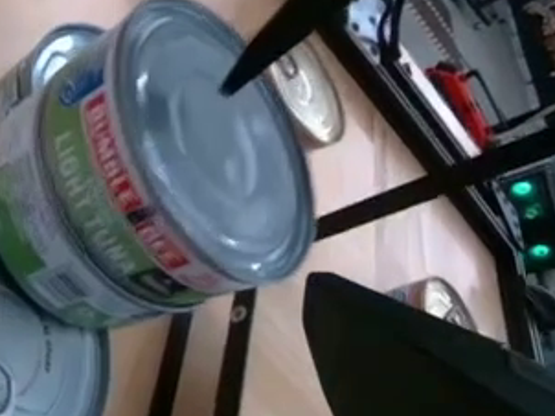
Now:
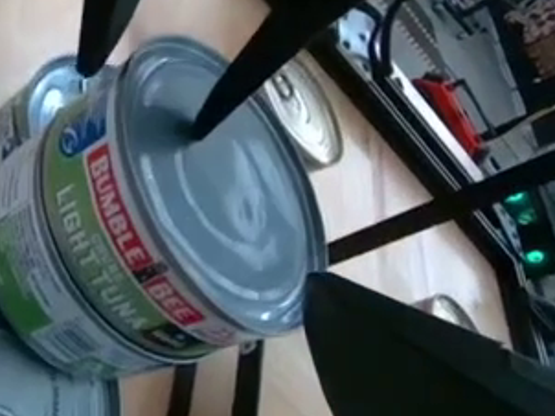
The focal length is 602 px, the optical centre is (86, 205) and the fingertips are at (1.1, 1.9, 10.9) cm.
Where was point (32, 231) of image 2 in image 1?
[30, 176]
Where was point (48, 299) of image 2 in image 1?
[44, 243]
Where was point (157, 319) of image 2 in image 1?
[146, 263]
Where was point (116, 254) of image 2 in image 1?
[109, 197]
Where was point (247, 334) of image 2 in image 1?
[233, 282]
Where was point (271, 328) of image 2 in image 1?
[258, 278]
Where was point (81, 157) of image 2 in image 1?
[79, 106]
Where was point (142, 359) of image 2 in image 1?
[132, 306]
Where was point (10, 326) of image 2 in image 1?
[7, 272]
